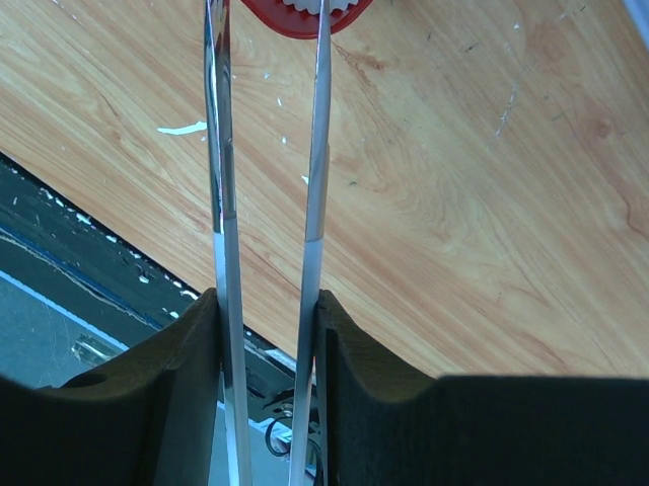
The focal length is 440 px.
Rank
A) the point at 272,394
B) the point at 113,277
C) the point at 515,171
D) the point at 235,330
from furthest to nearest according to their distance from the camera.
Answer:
the point at 272,394 > the point at 113,277 > the point at 515,171 > the point at 235,330

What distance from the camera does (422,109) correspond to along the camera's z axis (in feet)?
0.687

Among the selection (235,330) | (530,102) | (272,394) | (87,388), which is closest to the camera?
(87,388)

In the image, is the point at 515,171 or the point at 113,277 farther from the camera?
the point at 113,277

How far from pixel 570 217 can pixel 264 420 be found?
1.095 feet

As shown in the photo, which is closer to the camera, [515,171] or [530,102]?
[530,102]

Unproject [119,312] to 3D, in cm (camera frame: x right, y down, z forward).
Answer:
(-17.4, 5.9, 35.7)

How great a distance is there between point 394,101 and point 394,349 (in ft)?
0.648

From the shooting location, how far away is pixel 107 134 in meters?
0.242

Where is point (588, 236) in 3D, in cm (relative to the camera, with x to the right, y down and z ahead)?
(14.0, -0.4, 24.4)

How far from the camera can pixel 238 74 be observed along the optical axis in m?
0.209

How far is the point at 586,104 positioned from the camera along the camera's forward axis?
0.198 m

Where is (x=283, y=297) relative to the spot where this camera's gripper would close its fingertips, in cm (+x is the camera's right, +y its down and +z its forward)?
(-1.2, 2.1, 16.7)

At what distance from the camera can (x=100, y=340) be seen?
392 mm

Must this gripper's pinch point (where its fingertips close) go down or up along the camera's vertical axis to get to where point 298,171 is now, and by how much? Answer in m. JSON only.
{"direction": "up", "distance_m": 0.058}

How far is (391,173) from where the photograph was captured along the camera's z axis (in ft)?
0.770

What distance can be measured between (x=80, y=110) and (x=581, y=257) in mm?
293

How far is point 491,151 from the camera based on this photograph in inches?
8.61

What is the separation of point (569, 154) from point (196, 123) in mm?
186

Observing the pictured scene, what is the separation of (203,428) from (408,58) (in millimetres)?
170

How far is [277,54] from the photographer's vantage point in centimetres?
20.0

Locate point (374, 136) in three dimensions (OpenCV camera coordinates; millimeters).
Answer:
(25, -54, 222)

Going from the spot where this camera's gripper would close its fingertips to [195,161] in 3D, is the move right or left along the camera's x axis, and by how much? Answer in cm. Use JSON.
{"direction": "left", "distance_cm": 5.6}

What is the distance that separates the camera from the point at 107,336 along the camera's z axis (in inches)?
15.11

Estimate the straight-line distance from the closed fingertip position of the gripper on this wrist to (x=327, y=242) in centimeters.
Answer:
12.9

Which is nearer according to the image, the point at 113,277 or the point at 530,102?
the point at 530,102

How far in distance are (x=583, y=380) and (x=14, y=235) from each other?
37.4cm
